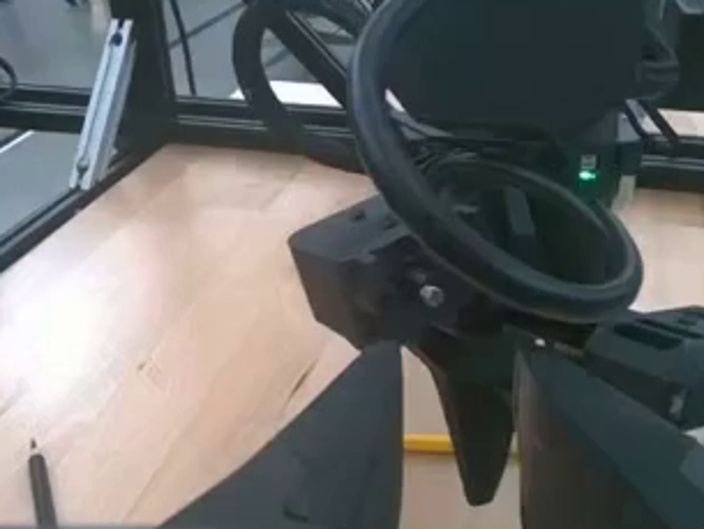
Given 24 cm, is the spot at (206, 354) nearer the camera than that? True or false?
false
For the log: distance between the spot at (102, 329) and the spot at (241, 423) in cm?
12.5 cm
Can you tell how far the spot at (35, 377) is from the camera in cm?
41.2 cm
I wonder if the spot at (241, 423) is further away from the camera than the spot at (102, 329). True or false?
false
